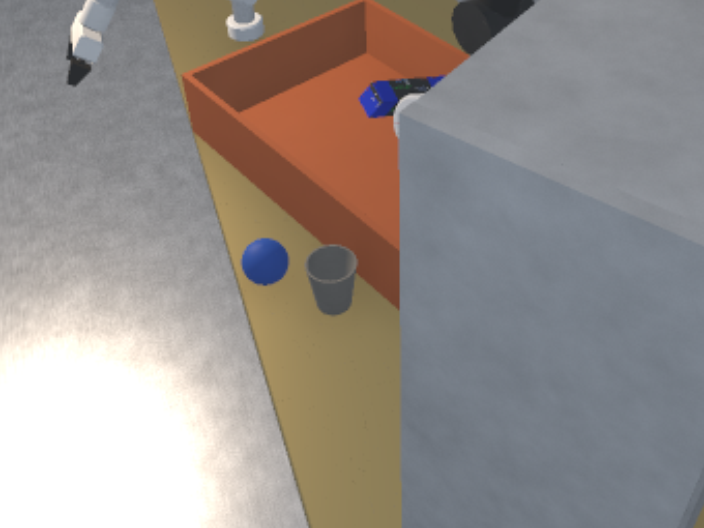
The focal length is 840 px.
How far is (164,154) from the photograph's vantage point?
248.2 centimetres

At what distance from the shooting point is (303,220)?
1296 mm

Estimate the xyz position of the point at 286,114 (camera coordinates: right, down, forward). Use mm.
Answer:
(-118, -271, 1504)

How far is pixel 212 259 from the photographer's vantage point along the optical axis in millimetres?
2180

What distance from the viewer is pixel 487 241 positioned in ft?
1.488

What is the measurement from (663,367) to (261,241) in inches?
32.62

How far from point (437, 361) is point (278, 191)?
0.796m

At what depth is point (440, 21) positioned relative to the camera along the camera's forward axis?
1715 mm

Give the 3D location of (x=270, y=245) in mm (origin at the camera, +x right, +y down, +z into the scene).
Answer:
(-114, -30, 1193)

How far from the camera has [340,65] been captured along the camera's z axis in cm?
160.9

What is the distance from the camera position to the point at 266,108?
152.0cm

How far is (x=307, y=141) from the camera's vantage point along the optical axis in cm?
144.9

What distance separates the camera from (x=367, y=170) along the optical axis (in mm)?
1389

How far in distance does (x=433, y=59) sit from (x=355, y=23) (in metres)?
0.193

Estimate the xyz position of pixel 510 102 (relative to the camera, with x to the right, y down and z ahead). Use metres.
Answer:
(0.085, -0.087, 0.440)
